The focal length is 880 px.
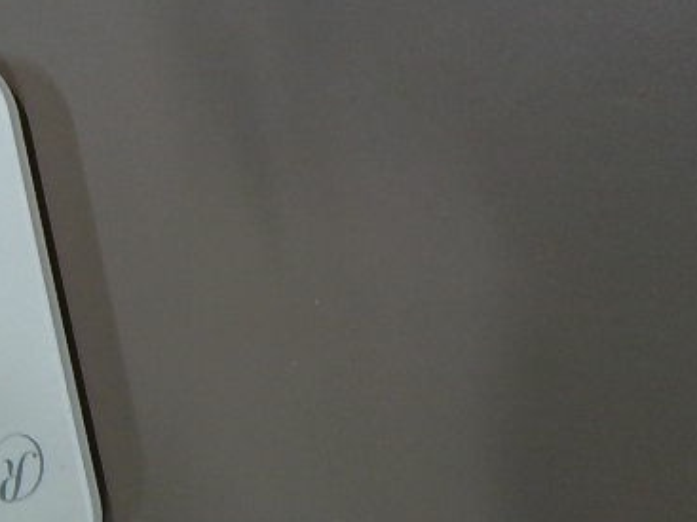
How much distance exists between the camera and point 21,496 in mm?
370

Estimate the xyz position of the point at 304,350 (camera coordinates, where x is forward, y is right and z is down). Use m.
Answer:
(0.317, -0.016, 0.032)

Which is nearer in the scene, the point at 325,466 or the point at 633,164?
the point at 633,164

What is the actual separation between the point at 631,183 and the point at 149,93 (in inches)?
7.00

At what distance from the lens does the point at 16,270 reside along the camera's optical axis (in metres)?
0.360

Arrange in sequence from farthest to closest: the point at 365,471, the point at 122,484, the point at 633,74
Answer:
the point at 122,484 > the point at 365,471 > the point at 633,74

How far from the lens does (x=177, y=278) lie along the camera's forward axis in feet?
1.093

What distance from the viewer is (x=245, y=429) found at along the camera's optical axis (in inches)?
12.95

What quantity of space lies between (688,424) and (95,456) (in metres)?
0.224

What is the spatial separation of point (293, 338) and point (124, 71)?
0.120 m

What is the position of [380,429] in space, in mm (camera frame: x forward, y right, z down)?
(309, 11, 59)

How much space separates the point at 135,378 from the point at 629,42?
0.715 feet

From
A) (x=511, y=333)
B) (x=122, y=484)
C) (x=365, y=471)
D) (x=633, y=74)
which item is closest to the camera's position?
(x=633, y=74)

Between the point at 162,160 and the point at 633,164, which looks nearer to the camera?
the point at 633,164

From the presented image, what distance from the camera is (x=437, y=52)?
28.6 centimetres

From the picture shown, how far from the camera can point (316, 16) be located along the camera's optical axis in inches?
11.85

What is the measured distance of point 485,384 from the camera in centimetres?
29.3

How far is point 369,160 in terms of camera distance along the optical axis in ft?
0.983

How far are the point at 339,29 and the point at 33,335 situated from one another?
0.577ft

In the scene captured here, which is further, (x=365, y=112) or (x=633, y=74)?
(x=365, y=112)

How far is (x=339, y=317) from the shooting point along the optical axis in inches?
12.22

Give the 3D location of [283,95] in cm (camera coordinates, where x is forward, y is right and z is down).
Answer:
(30.9, -2.3, -5.8)

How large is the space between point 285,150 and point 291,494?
125 millimetres
